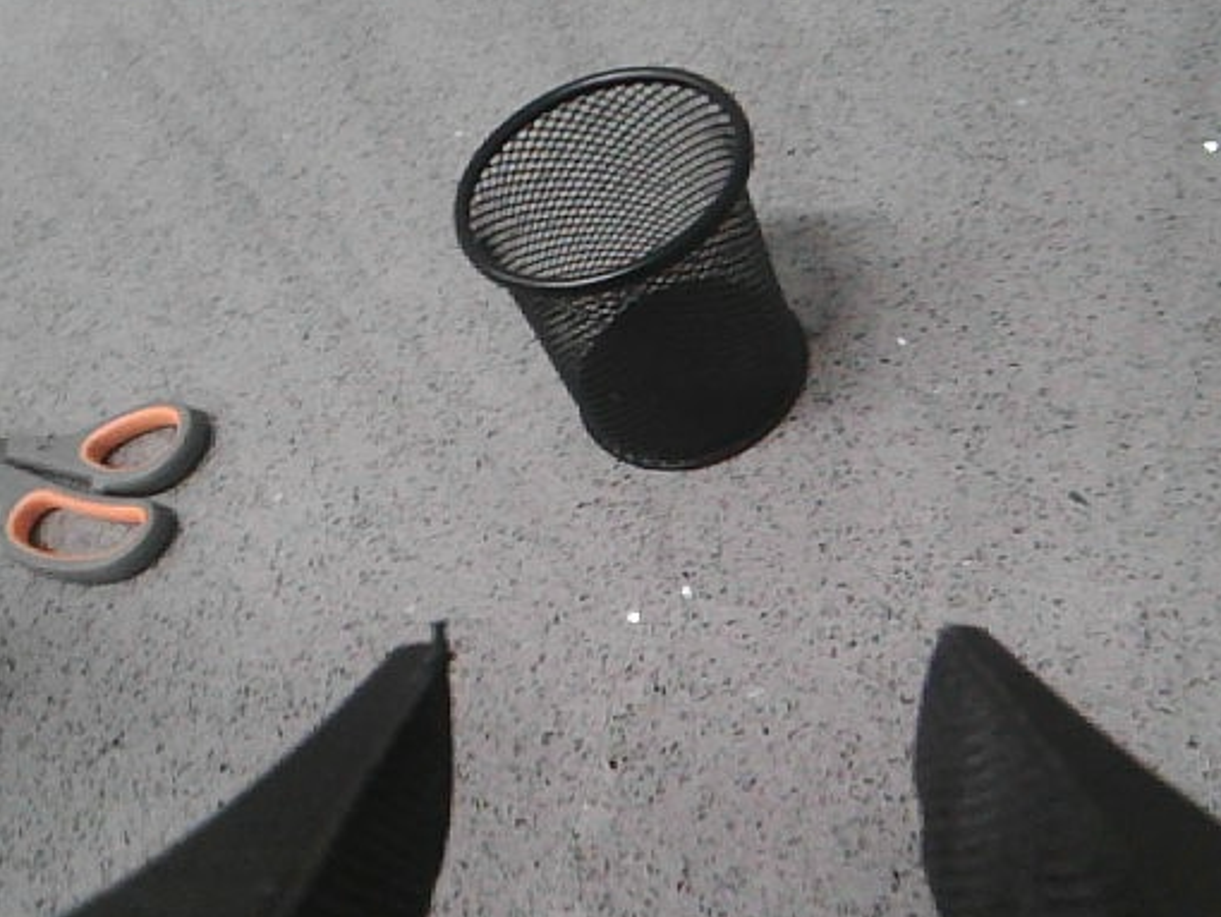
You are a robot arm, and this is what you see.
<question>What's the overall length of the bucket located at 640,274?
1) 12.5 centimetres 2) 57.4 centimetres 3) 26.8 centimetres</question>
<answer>1</answer>
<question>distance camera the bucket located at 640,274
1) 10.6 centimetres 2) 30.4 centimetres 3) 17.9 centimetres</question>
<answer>2</answer>
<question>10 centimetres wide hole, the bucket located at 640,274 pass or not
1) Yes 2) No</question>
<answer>1</answer>
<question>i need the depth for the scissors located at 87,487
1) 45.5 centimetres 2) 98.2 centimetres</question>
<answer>1</answer>
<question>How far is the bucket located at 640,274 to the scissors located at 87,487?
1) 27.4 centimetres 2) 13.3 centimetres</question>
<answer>1</answer>
